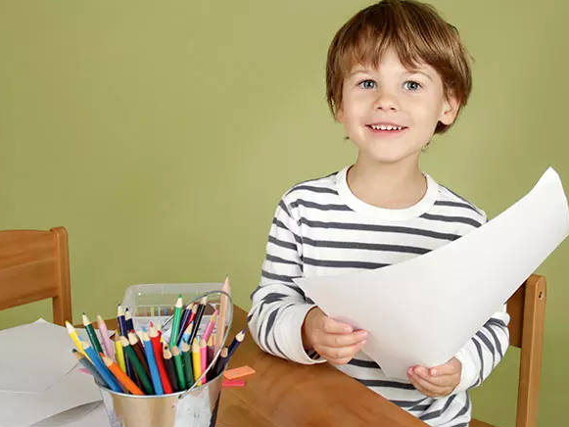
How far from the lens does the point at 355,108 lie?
3.62ft

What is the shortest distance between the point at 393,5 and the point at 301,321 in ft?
1.56

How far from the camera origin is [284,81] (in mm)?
2311

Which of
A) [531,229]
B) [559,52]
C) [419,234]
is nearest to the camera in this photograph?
[531,229]

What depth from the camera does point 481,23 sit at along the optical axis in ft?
7.14

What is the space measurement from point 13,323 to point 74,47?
32.7 inches

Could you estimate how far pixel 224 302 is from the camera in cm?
74

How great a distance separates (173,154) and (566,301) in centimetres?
119

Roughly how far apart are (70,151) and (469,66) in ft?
4.62

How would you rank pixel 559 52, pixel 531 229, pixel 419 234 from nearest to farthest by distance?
pixel 531 229 < pixel 419 234 < pixel 559 52

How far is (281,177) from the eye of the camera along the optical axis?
7.62 feet

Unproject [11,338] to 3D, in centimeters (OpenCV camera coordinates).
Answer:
(-37, 17, 105)

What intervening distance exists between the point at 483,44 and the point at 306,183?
119cm

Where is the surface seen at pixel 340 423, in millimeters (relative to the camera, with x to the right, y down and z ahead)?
(59, 224, 831)

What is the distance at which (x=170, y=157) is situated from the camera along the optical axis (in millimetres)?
2303

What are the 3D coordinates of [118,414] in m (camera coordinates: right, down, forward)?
(-0.14, 0.17, 0.67)

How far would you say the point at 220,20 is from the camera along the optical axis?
7.47 ft

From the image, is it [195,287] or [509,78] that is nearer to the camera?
[195,287]

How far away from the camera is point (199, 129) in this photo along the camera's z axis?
231cm

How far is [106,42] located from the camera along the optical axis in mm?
2236

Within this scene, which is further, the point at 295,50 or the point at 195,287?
the point at 295,50
